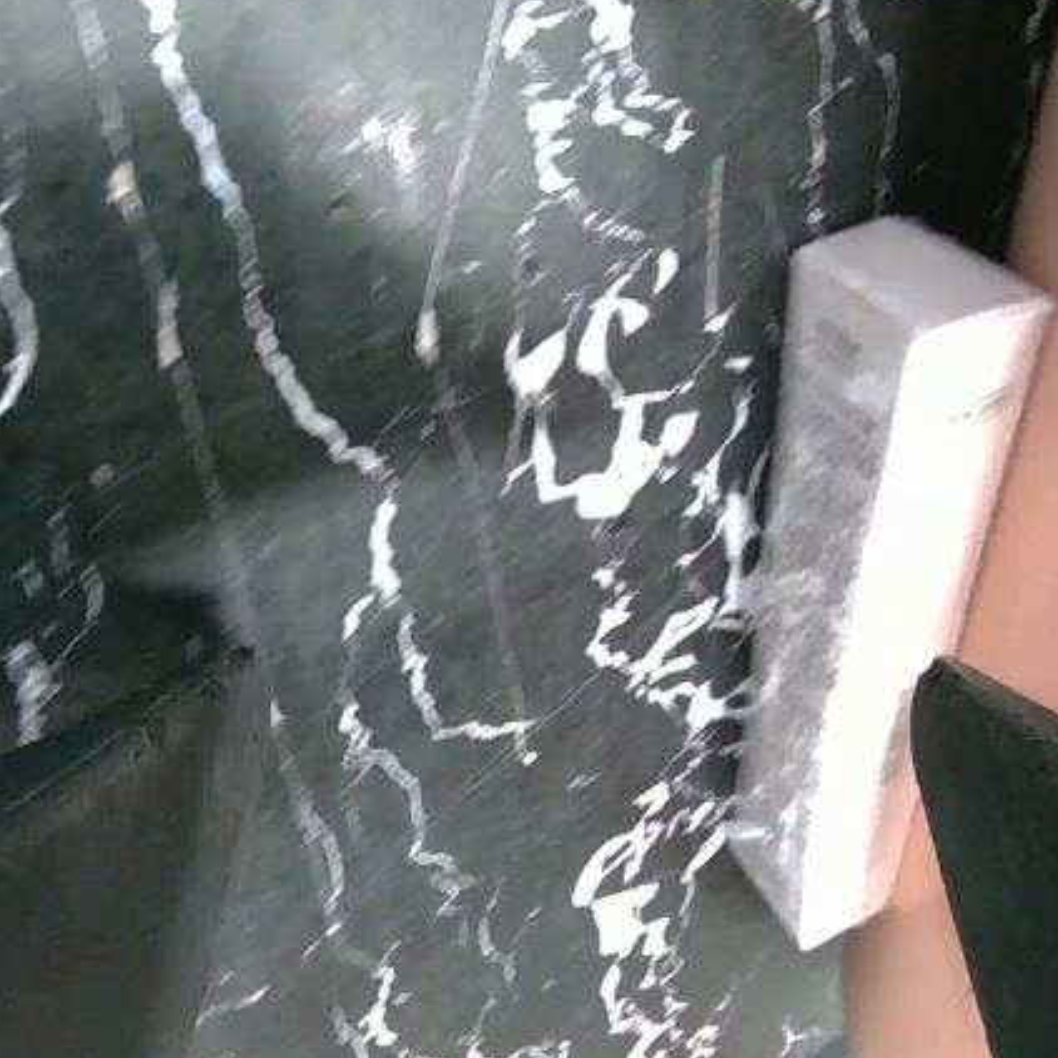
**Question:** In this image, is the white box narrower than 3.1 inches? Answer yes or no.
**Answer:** Yes

